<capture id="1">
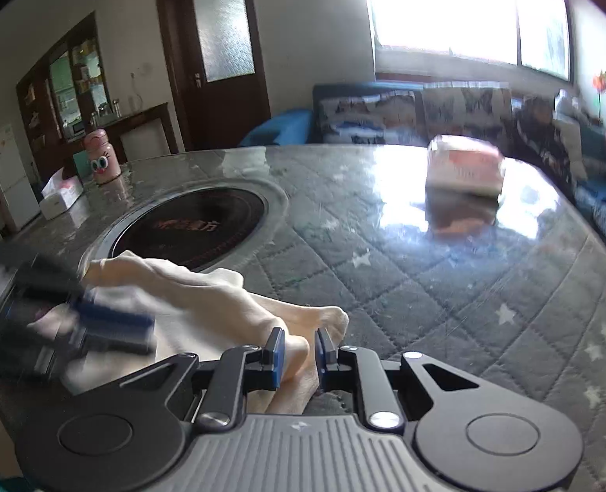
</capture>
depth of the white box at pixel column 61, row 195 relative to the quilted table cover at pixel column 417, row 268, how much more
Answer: Approximately 0.262 m.
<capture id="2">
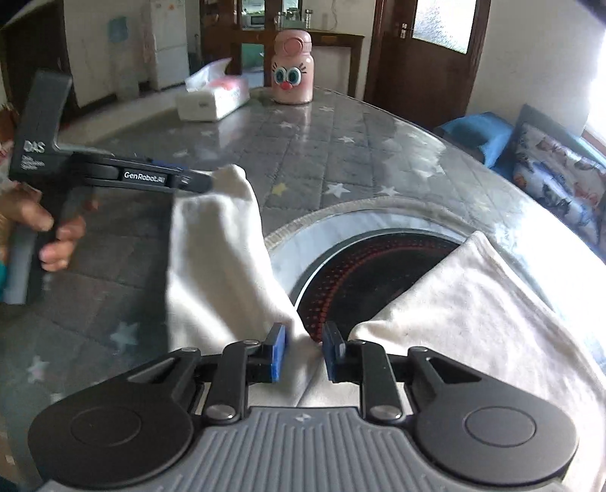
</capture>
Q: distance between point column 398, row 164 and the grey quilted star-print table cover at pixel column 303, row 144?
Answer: I get 0.130 m.
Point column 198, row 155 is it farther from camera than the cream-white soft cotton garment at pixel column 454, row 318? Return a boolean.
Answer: true
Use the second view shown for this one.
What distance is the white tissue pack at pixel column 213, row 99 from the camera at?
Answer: It's 0.377 m away.
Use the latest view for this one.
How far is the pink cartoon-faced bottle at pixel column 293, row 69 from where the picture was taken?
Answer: About 0.420 m.
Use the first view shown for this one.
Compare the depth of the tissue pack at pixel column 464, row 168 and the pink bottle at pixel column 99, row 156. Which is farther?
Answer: The farther one is the pink bottle.
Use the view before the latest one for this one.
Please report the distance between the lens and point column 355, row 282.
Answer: About 0.249 m.
